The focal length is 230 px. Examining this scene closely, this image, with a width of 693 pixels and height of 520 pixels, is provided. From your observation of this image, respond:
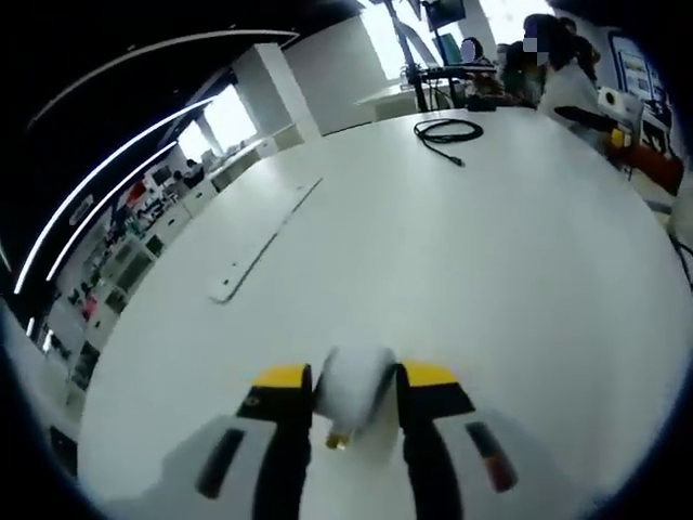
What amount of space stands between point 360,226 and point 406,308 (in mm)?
124

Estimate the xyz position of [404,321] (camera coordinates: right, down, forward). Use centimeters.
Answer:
(3.8, 4.5, 15.6)

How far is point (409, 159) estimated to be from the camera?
0.353m

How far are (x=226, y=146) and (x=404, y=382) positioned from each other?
21.435 feet

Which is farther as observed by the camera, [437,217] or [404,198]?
[404,198]

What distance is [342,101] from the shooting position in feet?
13.558

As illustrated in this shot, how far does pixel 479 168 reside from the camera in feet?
0.866

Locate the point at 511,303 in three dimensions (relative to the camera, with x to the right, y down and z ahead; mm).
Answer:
(113, 32, 129)

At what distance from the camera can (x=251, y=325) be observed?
207 mm

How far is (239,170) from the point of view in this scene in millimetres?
2702

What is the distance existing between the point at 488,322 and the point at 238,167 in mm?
3289

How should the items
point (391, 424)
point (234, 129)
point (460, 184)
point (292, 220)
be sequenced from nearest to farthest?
point (391, 424), point (460, 184), point (292, 220), point (234, 129)

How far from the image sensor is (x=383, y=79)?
355.7cm

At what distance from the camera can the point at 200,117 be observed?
4.321m

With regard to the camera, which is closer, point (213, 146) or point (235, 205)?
point (235, 205)

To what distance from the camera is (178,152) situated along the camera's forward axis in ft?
15.908

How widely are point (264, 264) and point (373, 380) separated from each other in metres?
0.231

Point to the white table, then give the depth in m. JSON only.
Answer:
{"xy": [509, 271], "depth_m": 0.147}
